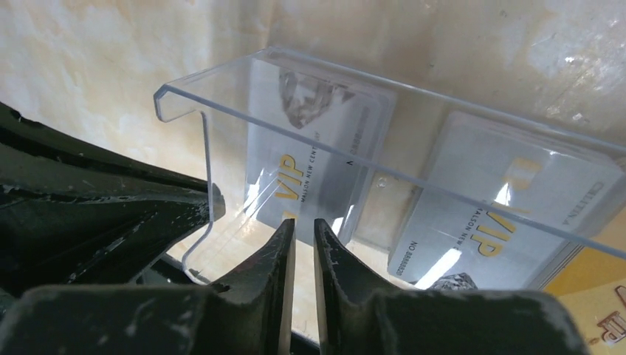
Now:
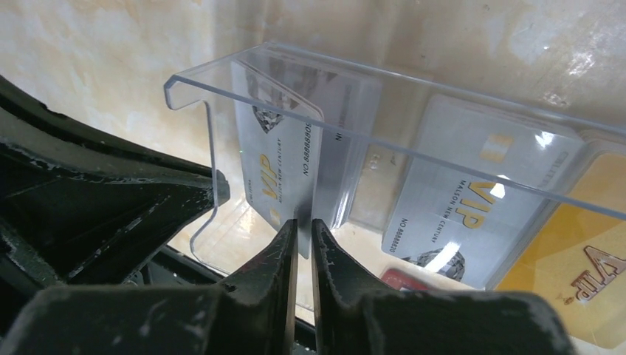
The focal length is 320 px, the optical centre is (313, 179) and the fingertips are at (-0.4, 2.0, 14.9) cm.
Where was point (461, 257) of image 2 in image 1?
[474, 285]
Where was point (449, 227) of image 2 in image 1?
[462, 253]
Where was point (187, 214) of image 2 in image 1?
[178, 231]
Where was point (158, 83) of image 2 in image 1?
[150, 85]
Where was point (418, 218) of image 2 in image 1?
[428, 242]
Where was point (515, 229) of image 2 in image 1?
[536, 261]
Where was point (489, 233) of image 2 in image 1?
[507, 262]
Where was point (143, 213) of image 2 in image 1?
[126, 232]
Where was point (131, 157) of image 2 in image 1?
[113, 171]
